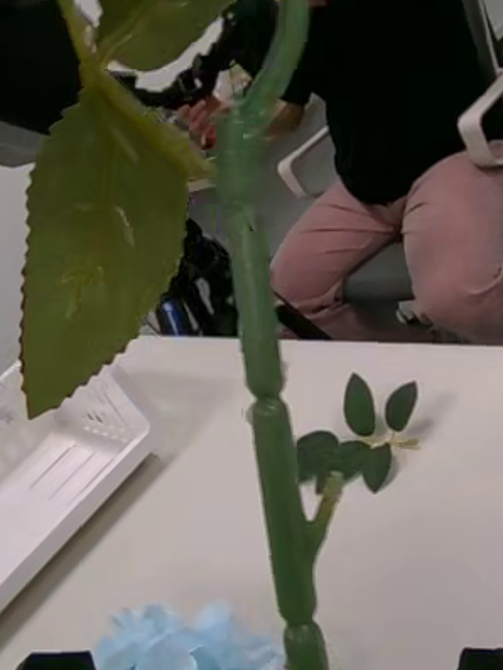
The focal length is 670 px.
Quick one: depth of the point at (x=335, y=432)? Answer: 60.0 centimeters
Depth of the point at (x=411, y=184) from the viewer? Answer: 141.7 centimeters
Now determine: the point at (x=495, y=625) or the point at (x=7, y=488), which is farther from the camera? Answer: the point at (x=7, y=488)
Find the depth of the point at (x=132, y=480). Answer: 71.6 centimeters
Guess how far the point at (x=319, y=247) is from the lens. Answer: 152.5 centimeters
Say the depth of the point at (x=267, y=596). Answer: 48.7 centimeters
